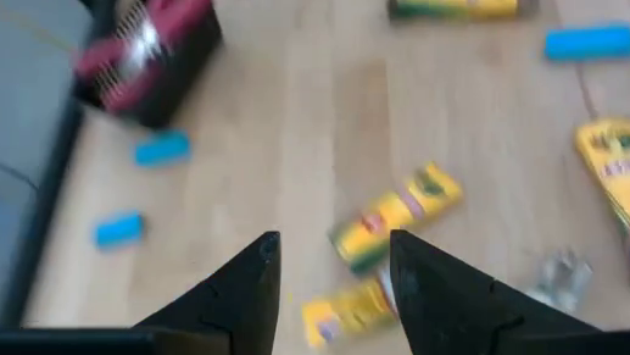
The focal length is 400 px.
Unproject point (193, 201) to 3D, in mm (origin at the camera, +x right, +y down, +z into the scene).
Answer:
(-112, 22, 358)

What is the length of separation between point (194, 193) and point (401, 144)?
190mm

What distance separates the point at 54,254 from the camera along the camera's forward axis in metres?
0.382

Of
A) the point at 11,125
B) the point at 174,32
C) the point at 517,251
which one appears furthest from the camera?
the point at 11,125

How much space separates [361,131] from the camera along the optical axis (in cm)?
33.5

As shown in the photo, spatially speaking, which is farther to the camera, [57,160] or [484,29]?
[57,160]

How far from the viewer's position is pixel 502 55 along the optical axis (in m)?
0.324

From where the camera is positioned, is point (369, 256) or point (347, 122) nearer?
point (369, 256)

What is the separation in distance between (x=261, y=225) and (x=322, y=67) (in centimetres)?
15.9

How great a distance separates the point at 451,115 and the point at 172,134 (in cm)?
26.0

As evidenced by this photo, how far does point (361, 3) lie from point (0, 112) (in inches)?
93.61

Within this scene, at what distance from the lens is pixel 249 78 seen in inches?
15.60

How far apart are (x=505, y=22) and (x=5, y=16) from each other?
3133 millimetres

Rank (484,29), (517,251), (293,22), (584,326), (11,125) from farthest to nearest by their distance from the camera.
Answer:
(11,125), (293,22), (484,29), (517,251), (584,326)

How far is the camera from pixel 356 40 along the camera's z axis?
1.228 feet

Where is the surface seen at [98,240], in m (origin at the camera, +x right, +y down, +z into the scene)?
(-0.203, 0.059, 0.359)

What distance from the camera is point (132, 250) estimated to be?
35.7 cm

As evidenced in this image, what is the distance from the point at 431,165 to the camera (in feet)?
0.947

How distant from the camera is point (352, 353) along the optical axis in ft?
0.886

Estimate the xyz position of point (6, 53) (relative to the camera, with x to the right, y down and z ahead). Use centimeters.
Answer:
(-183.9, -74.1, 223.7)

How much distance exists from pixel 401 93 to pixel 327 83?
69 millimetres

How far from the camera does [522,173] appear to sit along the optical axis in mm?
284
